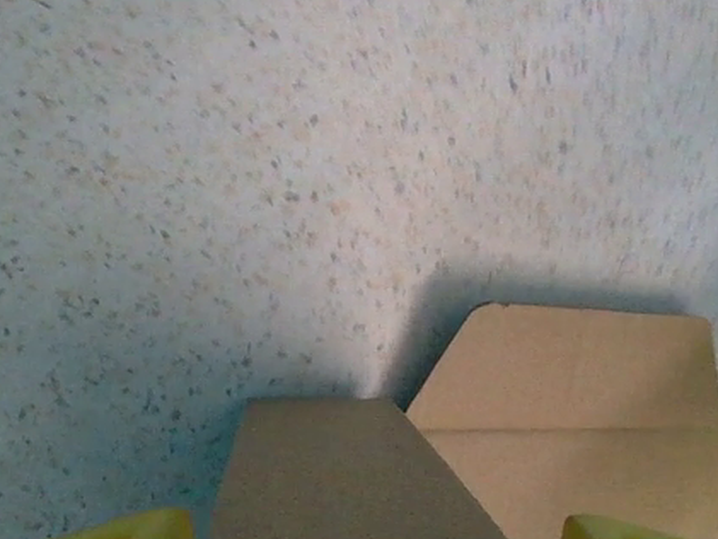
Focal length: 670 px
From this vantage point, how far off is point (144, 145), in m? Tell me briefly. Point (144, 145) appears at a camera distance of 0.219 metres.
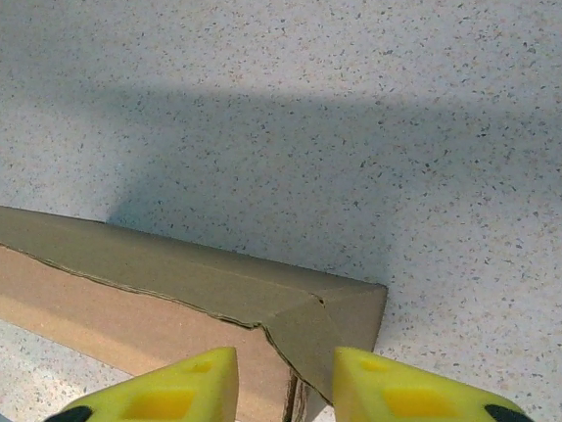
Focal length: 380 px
From this vantage point, how far off is point (130, 94), in m? Tell me briefly. Point (130, 94) appears at a camera distance of 0.416 metres.
